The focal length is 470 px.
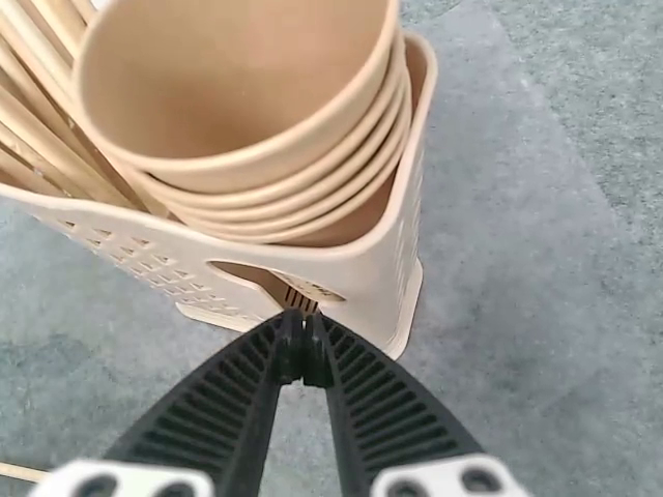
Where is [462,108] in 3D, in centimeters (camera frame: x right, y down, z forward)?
(8.3, -9.7, 32.4)

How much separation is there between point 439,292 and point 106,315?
0.21m

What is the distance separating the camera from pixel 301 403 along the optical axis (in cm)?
25.4

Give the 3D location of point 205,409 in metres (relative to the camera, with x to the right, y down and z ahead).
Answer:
(-0.027, 0.031, 0.092)

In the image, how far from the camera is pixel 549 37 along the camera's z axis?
0.34m

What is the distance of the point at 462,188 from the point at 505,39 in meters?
0.13

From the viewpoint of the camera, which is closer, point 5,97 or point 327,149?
point 327,149

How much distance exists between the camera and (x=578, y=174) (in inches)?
11.39

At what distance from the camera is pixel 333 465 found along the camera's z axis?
238 millimetres

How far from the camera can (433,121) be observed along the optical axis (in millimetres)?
323

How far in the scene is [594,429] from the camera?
231 millimetres

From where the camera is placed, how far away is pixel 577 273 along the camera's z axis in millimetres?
264

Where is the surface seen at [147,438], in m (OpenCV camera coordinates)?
(-0.034, 0.033, 0.083)

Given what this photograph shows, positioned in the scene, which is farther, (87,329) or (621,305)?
(87,329)

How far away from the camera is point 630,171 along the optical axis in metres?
0.28

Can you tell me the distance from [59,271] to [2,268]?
0.152ft

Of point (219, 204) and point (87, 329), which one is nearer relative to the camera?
point (219, 204)

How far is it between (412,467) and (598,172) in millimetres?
267

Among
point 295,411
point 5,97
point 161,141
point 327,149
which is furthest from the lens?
point 295,411

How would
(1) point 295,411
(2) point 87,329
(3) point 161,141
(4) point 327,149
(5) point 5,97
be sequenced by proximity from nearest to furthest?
(4) point 327,149, (3) point 161,141, (5) point 5,97, (1) point 295,411, (2) point 87,329

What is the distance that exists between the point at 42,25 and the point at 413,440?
0.540 feet

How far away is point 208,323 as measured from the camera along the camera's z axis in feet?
0.92

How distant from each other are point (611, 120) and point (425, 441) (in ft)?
0.96
